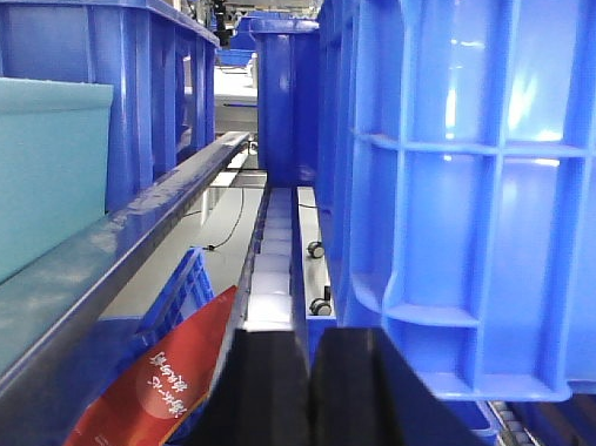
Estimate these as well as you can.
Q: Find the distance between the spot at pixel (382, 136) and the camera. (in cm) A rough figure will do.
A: 20 cm
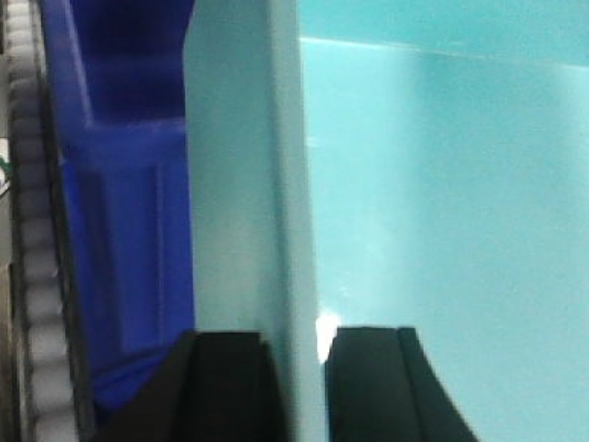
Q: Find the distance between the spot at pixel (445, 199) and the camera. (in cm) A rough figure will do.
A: 24 cm
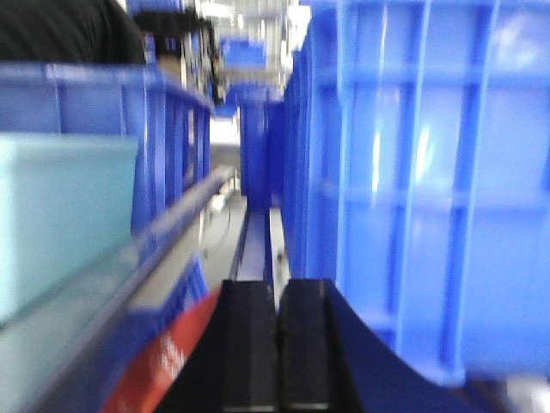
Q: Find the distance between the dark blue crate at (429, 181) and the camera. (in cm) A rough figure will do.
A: 19 cm
